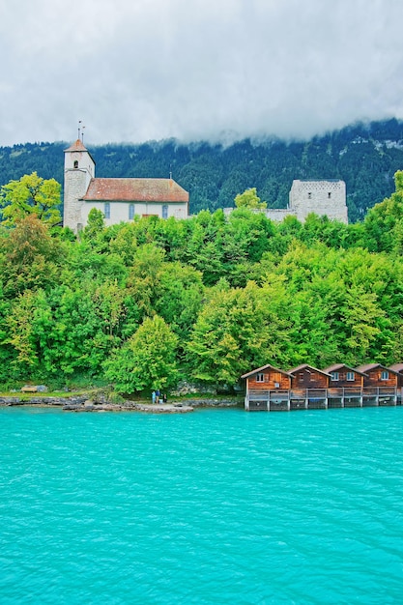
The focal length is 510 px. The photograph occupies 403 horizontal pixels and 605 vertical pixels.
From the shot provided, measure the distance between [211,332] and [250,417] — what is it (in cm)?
778

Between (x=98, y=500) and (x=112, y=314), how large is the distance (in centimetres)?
2462

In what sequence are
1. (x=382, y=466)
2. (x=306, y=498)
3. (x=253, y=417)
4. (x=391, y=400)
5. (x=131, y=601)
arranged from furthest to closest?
(x=391, y=400) > (x=253, y=417) > (x=382, y=466) > (x=306, y=498) > (x=131, y=601)

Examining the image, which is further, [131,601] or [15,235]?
[15,235]

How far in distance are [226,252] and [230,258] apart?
31.3 inches

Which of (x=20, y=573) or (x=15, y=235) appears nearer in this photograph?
(x=20, y=573)

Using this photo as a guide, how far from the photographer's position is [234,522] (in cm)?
1705

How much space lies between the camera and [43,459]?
23.7 meters

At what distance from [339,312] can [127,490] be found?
30.9 metres

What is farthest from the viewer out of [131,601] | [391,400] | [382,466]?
[391,400]

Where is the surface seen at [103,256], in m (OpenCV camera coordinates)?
(-9.29, -4.37, 48.97)

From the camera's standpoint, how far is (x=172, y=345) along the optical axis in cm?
3925

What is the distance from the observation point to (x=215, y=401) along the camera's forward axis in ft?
130

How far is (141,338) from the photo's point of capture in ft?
127

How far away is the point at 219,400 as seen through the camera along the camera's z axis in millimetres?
39656

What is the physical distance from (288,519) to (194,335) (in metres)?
23.8

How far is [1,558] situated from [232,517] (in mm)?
7299

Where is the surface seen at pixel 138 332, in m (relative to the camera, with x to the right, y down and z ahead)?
(-4.79, 2.32, 39.25)

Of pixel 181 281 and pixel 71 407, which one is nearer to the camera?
pixel 71 407

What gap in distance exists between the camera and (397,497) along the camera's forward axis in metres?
19.1

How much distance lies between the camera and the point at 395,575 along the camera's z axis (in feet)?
44.8

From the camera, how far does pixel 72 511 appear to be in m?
17.8

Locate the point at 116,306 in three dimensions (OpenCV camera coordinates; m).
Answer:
(-7.06, 0.36, 42.72)
